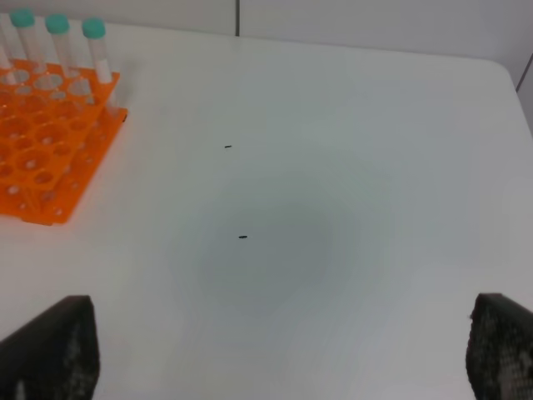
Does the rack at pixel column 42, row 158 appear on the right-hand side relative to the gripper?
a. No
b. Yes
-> a.
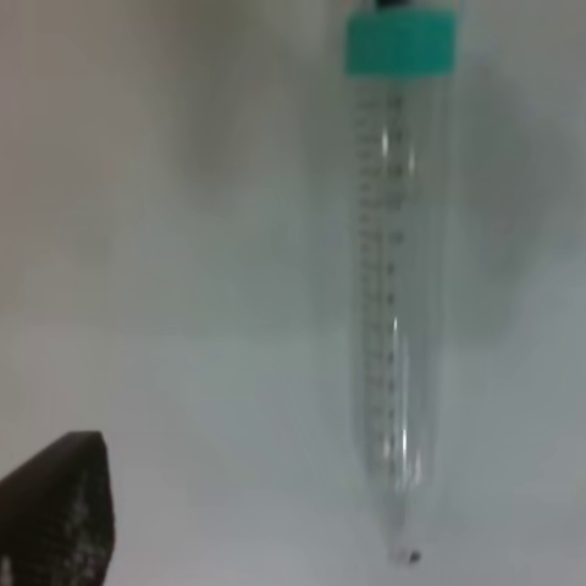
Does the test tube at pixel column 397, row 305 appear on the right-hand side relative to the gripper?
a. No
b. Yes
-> b.
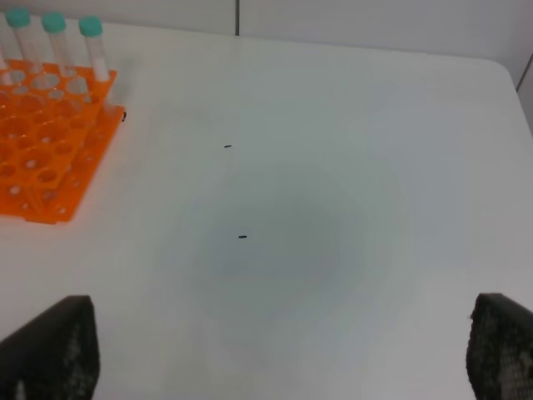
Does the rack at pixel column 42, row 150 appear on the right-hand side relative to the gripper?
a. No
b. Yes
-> a.
